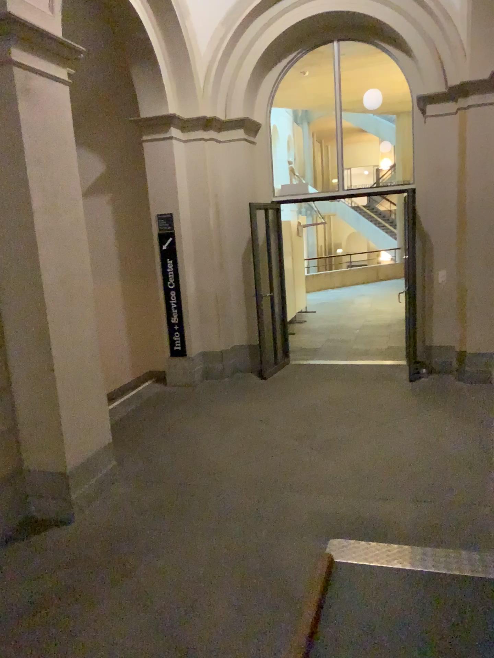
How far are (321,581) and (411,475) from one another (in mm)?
1585

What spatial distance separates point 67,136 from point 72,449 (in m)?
2.08

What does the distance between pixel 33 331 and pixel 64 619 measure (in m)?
1.70

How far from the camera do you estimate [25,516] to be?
360 centimetres

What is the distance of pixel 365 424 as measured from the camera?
4934 mm

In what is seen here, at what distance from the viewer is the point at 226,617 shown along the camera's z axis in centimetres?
264

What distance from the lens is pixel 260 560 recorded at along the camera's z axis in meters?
3.06

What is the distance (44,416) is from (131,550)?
107 cm

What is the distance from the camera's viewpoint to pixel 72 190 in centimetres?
363

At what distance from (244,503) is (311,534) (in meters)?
0.58

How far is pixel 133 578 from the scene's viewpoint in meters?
2.97

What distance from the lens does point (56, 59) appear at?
353 cm

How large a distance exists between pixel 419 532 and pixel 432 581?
0.49 metres

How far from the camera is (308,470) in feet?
13.6

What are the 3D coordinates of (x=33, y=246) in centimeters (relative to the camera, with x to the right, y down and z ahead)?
(-135, -50, 343)

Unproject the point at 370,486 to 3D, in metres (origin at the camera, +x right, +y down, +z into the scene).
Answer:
(0.85, 1.11, 3.81)

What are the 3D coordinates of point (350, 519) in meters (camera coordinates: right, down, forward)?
(0.63, 1.20, 3.40)

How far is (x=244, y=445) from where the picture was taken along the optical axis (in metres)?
4.68
